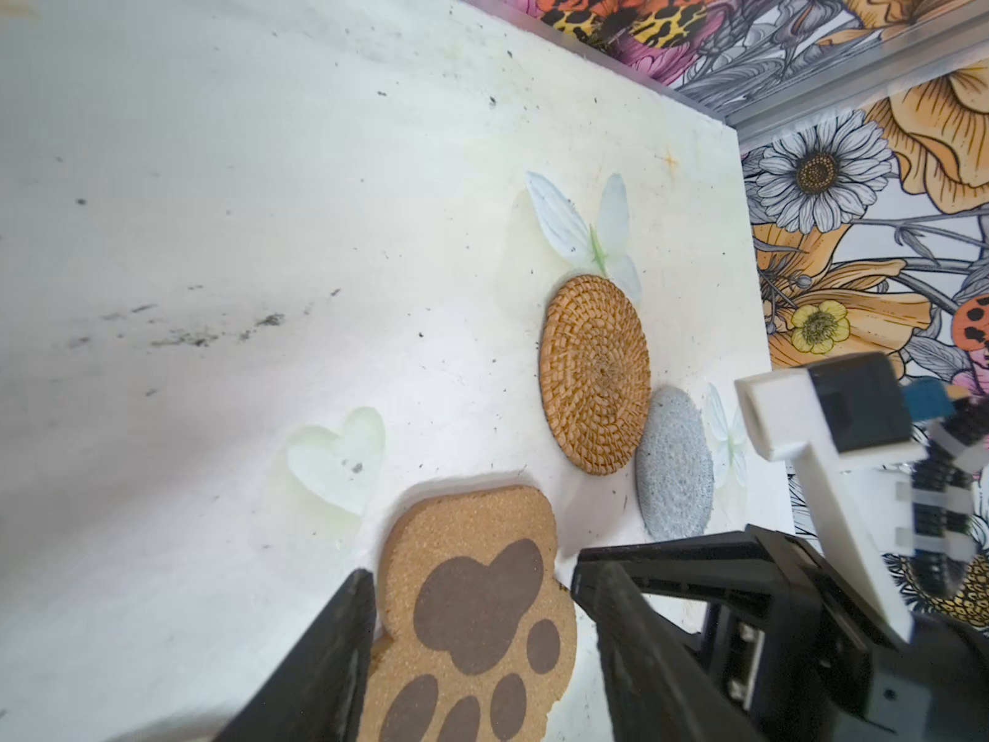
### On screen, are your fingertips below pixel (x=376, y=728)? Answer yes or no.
No.

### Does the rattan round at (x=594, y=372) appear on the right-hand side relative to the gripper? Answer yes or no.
Yes.

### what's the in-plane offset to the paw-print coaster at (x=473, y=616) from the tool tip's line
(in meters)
Left: 0.004 meters; down: 0.069 meters.

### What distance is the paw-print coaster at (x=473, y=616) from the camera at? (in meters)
0.162 meters.

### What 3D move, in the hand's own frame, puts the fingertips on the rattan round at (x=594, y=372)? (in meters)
Right: 0.062 meters; down: 0.024 meters; forward: 0.144 meters.

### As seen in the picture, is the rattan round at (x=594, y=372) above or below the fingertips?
Above.

